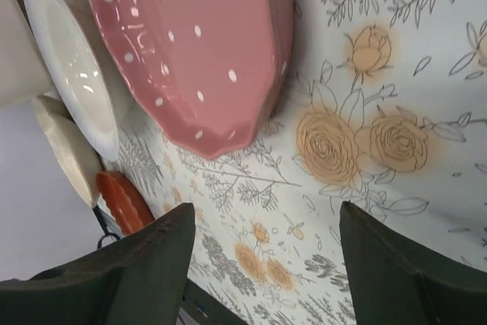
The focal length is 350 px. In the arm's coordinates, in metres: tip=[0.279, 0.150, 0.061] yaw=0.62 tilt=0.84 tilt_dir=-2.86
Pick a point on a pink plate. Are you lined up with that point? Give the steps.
Pink plate: pixel (195, 21)
Going straight down, the gripper lands at: (339, 164)
Offset right in the image ≈ -0.098 m
Offset up in the image ≈ 0.053 m
Image right, in the arm's axes = (cos(yaw), sin(yaw)) = (cos(0.62), sin(0.62)) = (0.814, 0.581)
Image up, in the arm's axes = (-sin(yaw), cos(yaw)) = (-0.581, 0.814)
Move = offset right × image right + offset up × image up = -0.098 × (0.814, 0.581) + 0.053 × (-0.581, 0.814) = (-0.111, -0.014) m
Goal = tip + move = (0.279, 0.150) + (-0.111, -0.014) = (0.168, 0.136) m
Distance to move = √((-0.111)² + (-0.014)²) = 0.112 m
Lined up (within 0.02 m)? 0.112 ≥ 0.02, so no
